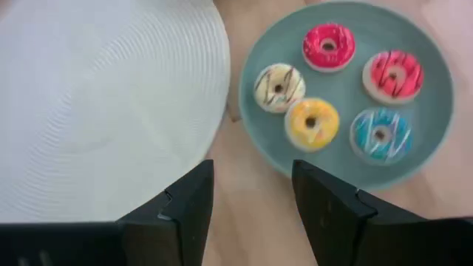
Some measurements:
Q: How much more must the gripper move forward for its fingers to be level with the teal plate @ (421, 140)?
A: 92 mm
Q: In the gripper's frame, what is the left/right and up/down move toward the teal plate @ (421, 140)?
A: right by 149 mm, down by 22 mm
